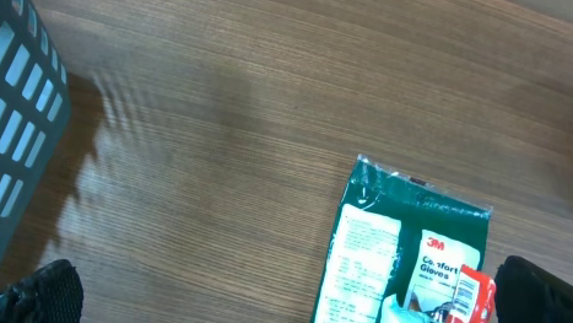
Is the camera more than 210 millimetres away from the spot at pixel column 276, row 181?
yes
What's the z-distance of the spot at pixel column 157, row 154 from the camera in millimetres? Tell me briefly.
345 millimetres or so.
Camera distance of the spot at pixel column 301, row 127 in millimetres? Tell me briefly.
About 369 millimetres.
